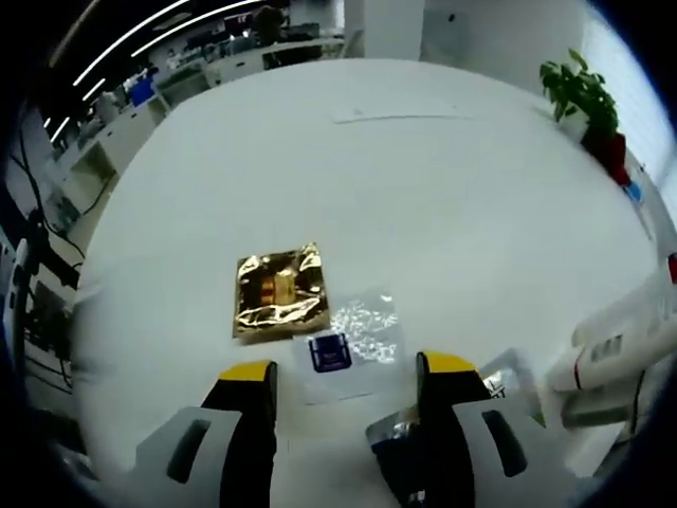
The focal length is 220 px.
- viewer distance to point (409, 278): 5.8 in.
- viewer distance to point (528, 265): 5.8 in.
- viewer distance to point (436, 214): 7.0 in.
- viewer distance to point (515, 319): 4.9 in.
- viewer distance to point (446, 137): 10.0 in.
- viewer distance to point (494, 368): 4.2 in.
